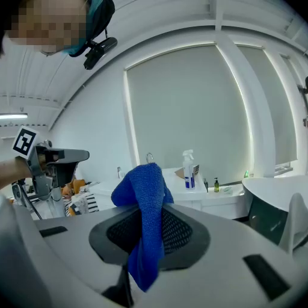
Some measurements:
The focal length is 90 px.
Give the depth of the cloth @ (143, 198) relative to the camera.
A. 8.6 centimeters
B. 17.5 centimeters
A
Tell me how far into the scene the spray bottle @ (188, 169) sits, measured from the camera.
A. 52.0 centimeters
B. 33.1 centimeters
A
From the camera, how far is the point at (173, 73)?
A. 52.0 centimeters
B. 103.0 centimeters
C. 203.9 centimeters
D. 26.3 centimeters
B
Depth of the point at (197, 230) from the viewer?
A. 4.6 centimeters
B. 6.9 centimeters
A
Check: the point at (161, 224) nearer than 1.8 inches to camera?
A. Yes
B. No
B
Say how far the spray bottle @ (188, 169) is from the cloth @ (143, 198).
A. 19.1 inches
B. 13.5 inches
A
